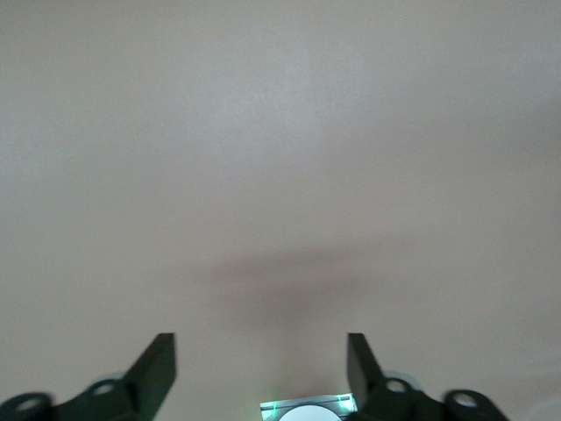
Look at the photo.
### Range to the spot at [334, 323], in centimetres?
64.1

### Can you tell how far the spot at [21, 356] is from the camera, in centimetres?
65.2

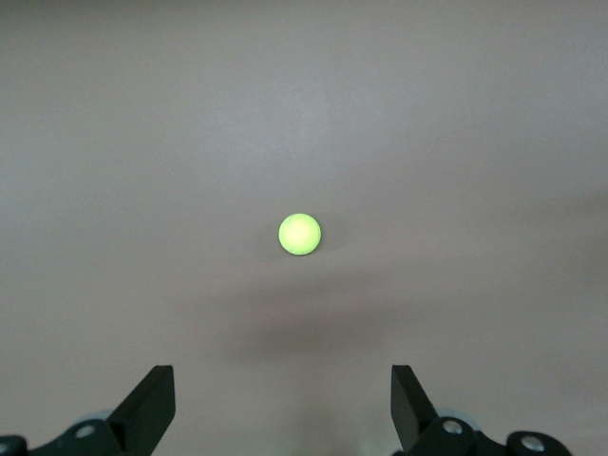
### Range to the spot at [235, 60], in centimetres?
54.2

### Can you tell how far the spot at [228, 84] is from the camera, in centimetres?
54.3

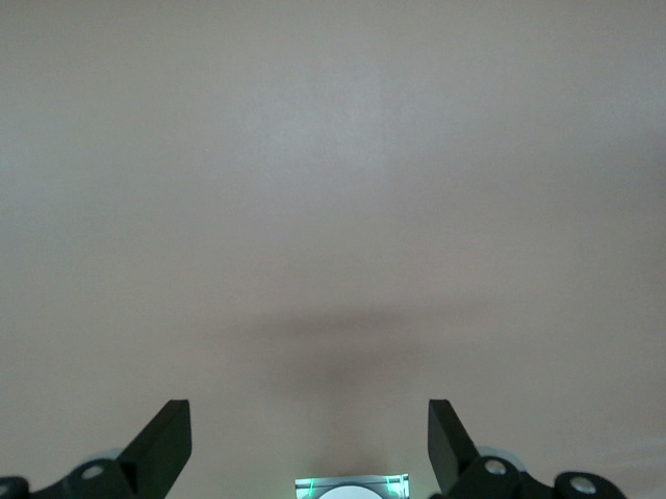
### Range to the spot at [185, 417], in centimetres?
14.6

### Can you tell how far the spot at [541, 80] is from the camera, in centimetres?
55.9

